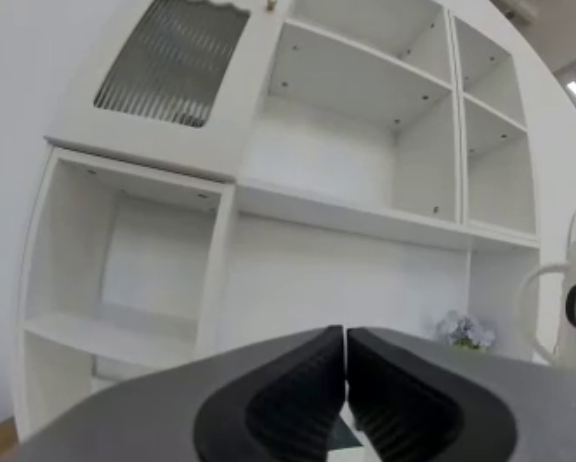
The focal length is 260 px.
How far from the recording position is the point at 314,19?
2.201 ft

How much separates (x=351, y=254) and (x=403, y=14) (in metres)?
0.720

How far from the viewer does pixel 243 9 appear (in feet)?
1.236

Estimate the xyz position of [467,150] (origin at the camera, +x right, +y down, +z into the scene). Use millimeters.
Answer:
(568, -255, 682)

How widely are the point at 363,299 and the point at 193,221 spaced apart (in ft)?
1.450

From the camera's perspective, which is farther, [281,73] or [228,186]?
[281,73]

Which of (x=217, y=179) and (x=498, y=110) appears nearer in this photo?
(x=217, y=179)

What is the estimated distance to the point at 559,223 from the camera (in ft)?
2.722

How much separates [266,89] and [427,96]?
1.228ft

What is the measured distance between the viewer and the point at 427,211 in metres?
0.511

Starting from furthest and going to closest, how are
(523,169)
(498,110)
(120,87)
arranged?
(498,110), (523,169), (120,87)

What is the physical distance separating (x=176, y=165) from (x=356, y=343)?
0.331 metres

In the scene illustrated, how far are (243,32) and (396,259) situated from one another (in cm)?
62.2

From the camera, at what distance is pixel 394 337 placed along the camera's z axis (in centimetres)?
9.4

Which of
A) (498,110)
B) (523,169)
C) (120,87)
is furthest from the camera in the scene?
(498,110)

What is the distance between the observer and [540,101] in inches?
36.36

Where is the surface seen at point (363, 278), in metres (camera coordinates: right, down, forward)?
(0.186, 0.124, 0.639)

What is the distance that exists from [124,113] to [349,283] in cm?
56.8

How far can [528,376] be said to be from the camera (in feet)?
0.165

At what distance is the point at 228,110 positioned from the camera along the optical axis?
0.358 metres

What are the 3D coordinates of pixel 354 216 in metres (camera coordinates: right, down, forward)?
(0.116, -0.025, 0.445)

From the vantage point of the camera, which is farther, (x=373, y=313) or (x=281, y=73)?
(x=373, y=313)

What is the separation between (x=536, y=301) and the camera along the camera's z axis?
0.452 meters
